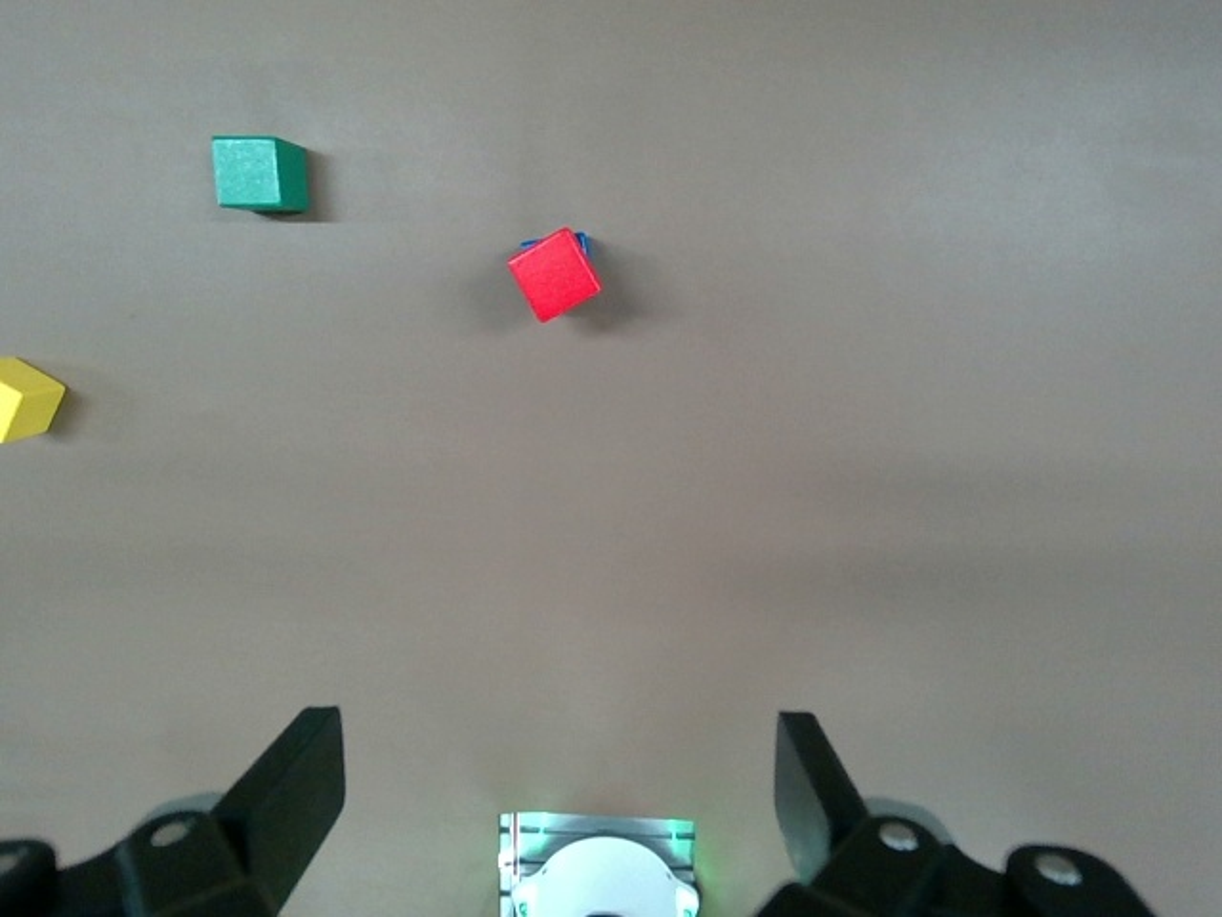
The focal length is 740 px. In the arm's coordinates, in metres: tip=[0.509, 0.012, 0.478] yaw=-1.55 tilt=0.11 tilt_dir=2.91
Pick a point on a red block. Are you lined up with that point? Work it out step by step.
Red block: pixel (556, 277)
Where the gripper would land: (612, 410)
Gap right in the image ≈ -0.036 m
Gap up in the image ≈ 0.108 m
Image right, in the arm's axes = (cos(yaw), sin(yaw)) = (cos(-1.55), sin(-1.55)) = (0.021, -1.000)
Image up, in the arm's axes = (-sin(yaw), cos(yaw)) = (1.000, 0.021)
Move = gap right * image right + gap up * image up = -0.036 * (0.021, -1.000) + 0.108 * (1.000, 0.021) = (0.107, 0.038) m
Target = tip + move = (0.509, 0.012) + (0.107, 0.038) = (0.616, 0.050) m
Distance to move = sqrt(0.107^2 + 0.038^2) = 0.114 m
Lined up (within 0.02 m)? 0.114 >= 0.02, so no
